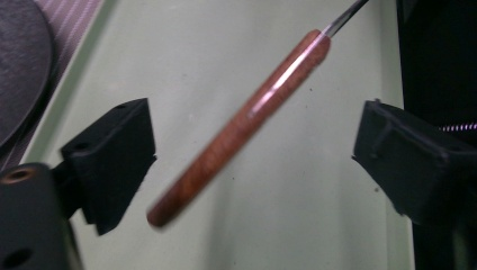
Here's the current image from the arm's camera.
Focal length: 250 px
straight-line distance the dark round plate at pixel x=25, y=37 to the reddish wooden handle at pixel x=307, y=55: 23.7cm.
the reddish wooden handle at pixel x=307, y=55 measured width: 1.1cm.
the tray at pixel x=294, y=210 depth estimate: 17.1cm.
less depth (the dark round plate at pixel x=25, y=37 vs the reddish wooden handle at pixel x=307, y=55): The reddish wooden handle.
